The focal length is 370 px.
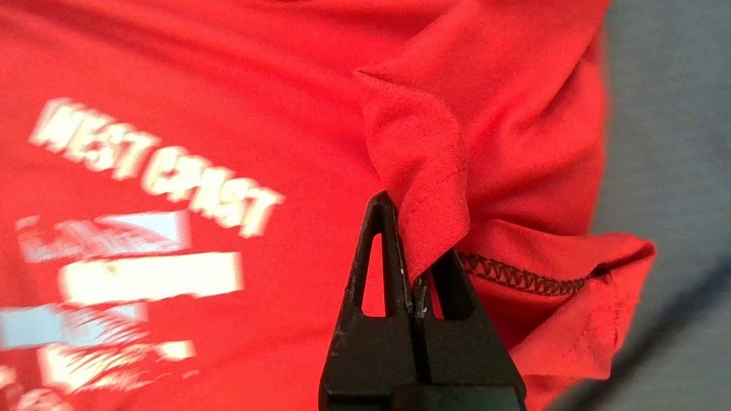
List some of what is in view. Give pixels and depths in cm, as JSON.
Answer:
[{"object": "garment", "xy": [228, 85], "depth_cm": 18.6}]

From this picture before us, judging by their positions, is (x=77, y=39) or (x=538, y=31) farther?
(x=77, y=39)

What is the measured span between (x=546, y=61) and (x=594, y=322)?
0.10 metres

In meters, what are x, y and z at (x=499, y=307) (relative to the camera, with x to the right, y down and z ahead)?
(0.051, 0.039, 0.141)

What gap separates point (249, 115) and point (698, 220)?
216 millimetres

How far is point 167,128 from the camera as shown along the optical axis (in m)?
0.19

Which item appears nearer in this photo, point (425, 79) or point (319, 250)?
point (425, 79)

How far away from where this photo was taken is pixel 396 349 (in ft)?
0.24

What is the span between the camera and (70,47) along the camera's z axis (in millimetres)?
195

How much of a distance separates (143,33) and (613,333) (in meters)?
0.26

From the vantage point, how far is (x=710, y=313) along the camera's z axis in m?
0.16

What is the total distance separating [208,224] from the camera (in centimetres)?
19.5

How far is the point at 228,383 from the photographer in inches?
7.78

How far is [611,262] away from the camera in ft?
0.46

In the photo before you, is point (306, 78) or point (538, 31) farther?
point (306, 78)

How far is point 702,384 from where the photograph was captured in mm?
164

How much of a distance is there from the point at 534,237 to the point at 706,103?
0.11 meters

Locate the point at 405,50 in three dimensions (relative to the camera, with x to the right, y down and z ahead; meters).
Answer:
(0.015, -0.061, 0.144)
